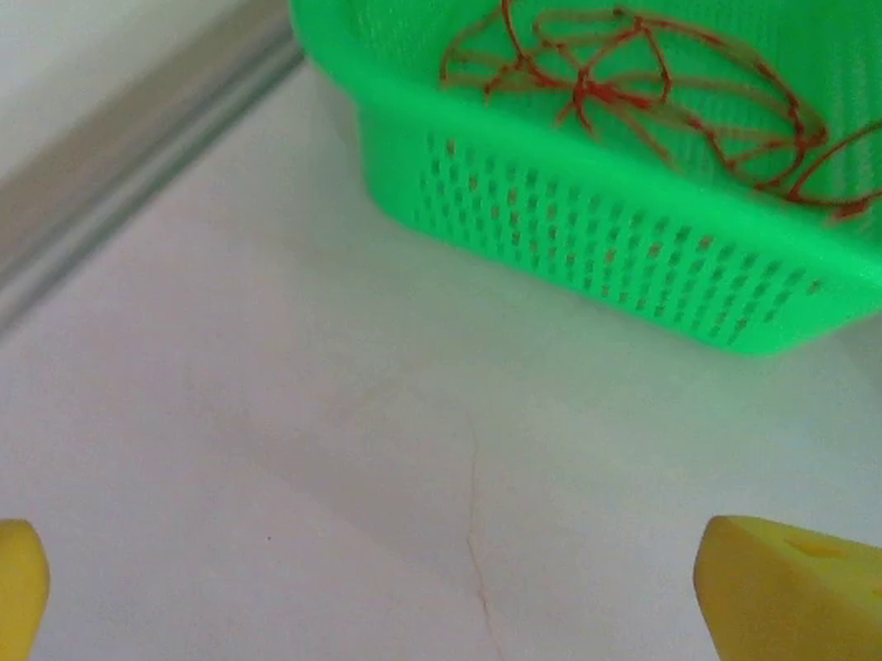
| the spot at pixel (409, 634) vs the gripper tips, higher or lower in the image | lower |
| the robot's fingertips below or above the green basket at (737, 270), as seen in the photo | below |
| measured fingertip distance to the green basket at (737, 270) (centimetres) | 16 |
